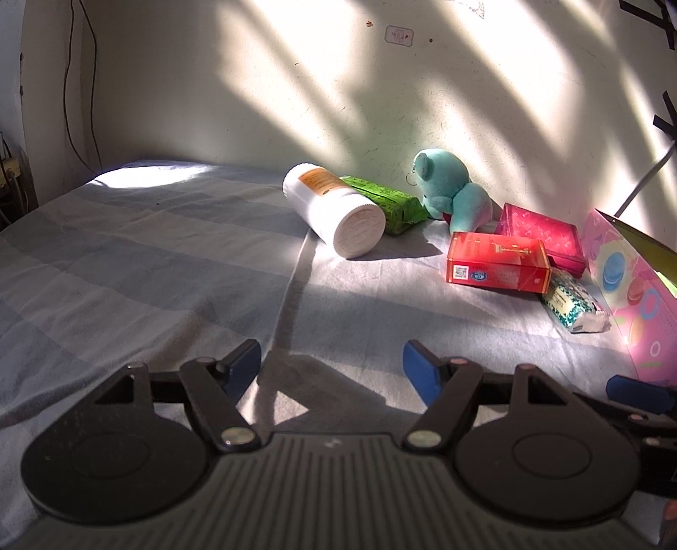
Determine the vector, in centimeters, from the camera's origin to the white bottle, with components along x forward, y left, z up.

(23.6, -1.2, 3.9)

